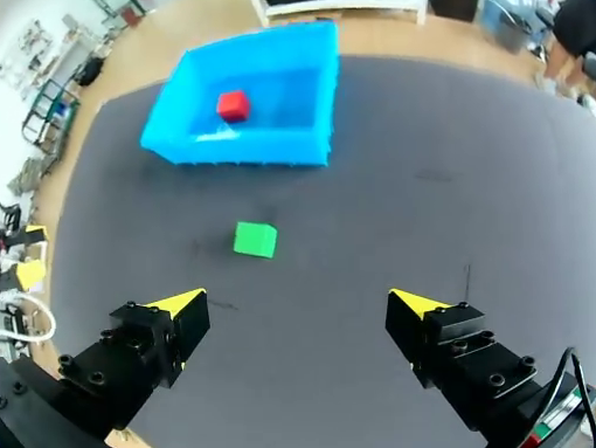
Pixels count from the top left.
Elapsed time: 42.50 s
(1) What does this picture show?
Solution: A robot gripper's two black and yellow fingers are open over a dark grey table with a green block and a blue bin holding a red block.
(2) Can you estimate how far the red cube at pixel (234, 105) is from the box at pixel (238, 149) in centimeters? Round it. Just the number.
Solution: 8
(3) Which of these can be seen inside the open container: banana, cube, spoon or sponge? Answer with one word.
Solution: Cube
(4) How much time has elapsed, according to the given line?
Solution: 42.50 seconds
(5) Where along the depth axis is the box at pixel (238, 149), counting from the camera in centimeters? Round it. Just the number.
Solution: 24
